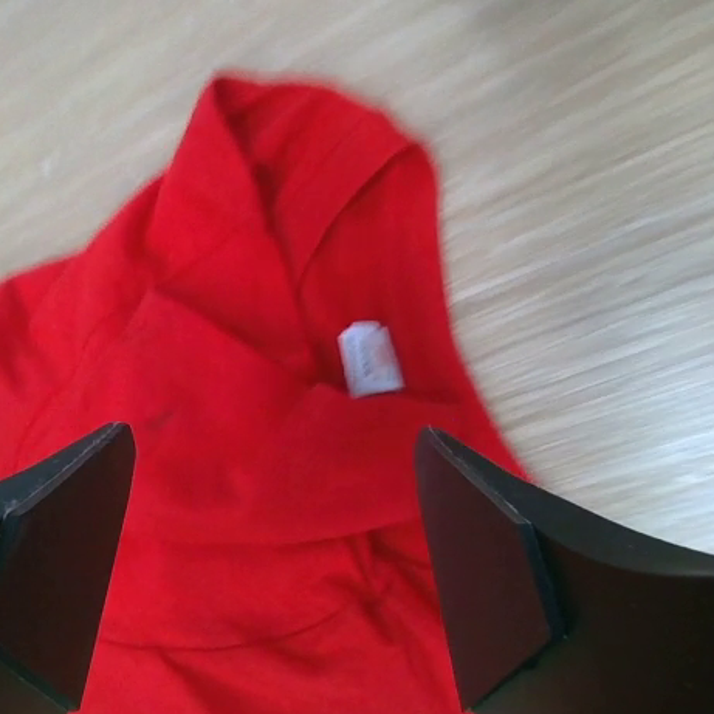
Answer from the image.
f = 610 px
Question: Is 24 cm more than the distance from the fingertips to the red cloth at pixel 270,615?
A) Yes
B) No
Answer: A

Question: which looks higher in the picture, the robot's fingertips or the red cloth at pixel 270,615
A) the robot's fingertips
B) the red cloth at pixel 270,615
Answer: A

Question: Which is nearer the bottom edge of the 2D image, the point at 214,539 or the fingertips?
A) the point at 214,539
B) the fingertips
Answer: A

